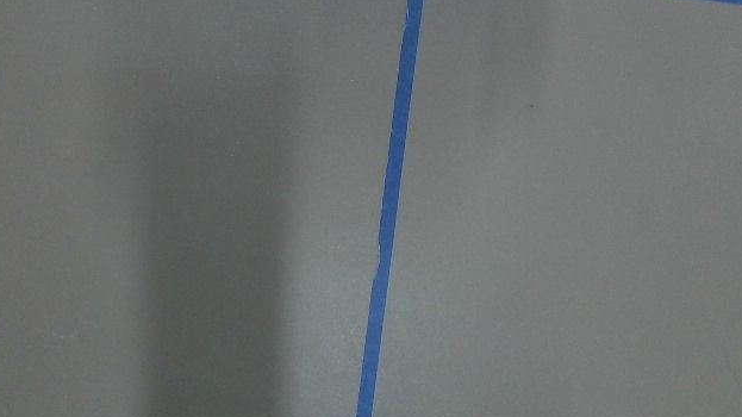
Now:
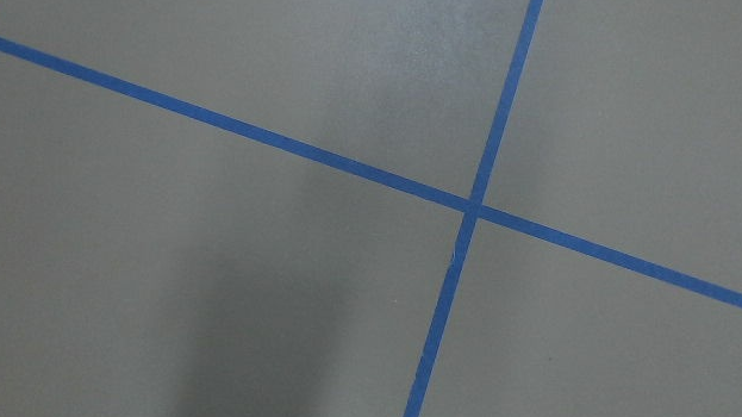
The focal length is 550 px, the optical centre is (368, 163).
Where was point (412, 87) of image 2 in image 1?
out of view
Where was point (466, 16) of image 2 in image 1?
out of view
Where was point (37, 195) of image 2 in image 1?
out of view
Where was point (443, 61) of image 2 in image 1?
out of view
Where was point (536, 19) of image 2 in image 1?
out of view
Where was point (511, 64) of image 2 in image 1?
out of view
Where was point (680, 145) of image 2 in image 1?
out of view
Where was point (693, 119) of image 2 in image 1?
out of view
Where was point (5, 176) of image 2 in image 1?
out of view
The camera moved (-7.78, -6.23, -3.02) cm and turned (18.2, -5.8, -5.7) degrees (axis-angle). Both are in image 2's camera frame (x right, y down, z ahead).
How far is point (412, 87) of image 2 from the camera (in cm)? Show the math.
Same point in image 1: out of view, so can't triangulate
Depth by eye ≈ 43.0 cm
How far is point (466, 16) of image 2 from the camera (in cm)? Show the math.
Same point in image 1: out of view, so can't triangulate
Depth by eye ≈ 44.1 cm
